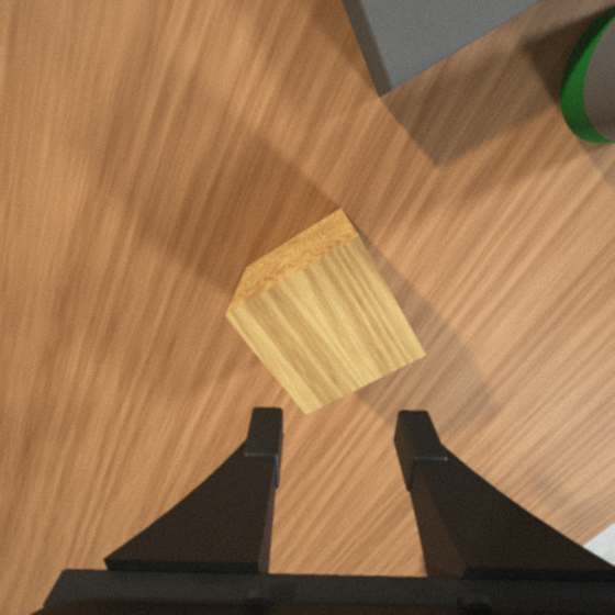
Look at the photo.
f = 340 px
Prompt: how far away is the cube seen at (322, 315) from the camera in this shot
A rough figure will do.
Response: 0.14m.

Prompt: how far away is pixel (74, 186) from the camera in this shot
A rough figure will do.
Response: 0.17m.

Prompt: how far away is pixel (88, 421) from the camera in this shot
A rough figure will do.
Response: 0.23m.

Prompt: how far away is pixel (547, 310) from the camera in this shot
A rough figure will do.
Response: 0.21m.

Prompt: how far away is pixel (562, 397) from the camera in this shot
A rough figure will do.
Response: 0.23m.

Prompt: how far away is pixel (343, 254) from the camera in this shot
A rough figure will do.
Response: 0.13m.

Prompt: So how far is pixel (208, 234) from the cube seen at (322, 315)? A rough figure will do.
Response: 0.08m.

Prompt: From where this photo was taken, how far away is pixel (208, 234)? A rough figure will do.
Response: 0.18m.

